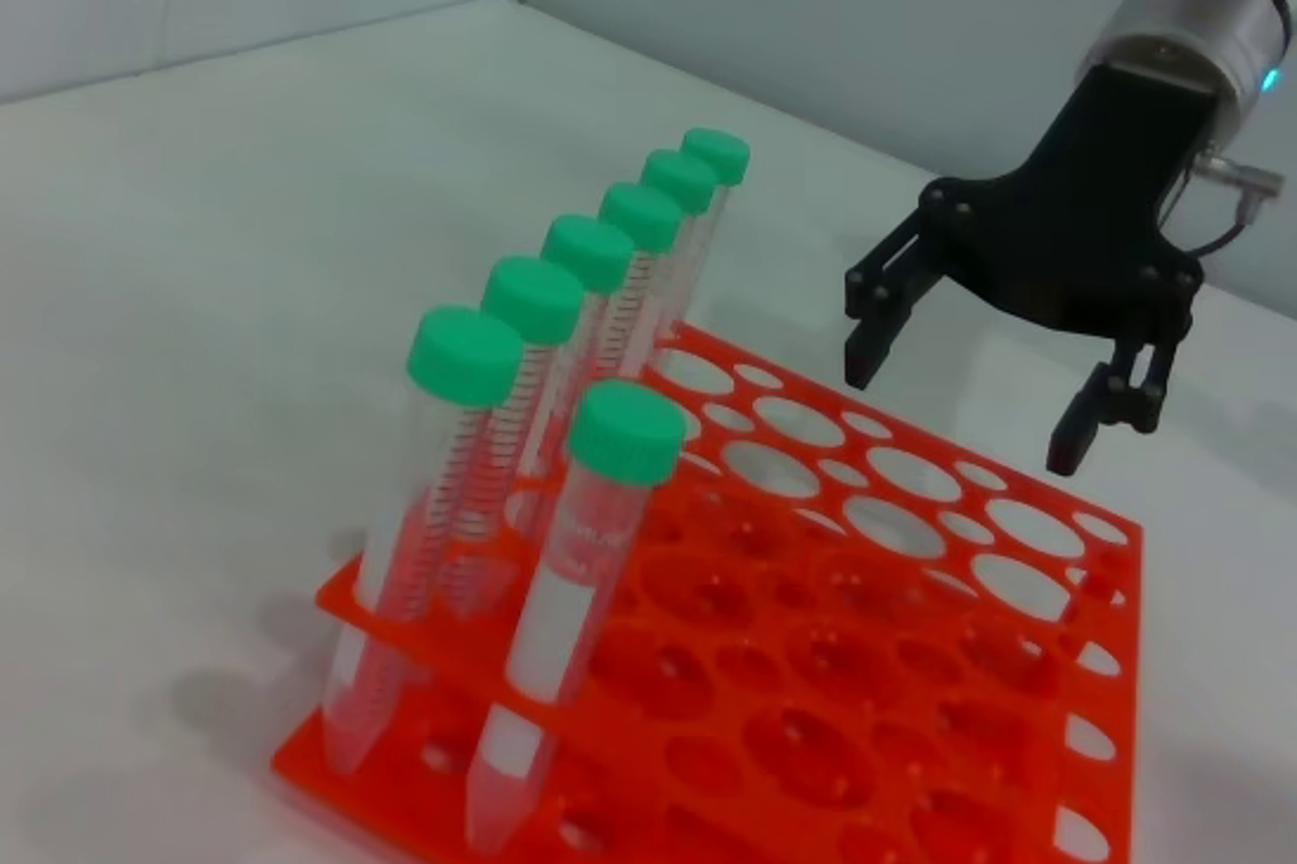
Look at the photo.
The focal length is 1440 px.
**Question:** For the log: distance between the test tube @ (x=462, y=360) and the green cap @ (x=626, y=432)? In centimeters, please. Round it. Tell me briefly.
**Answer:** That's roughly 3 centimeters.

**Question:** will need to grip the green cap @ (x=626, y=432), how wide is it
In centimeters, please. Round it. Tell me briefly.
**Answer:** I'd estimate 2 centimeters.

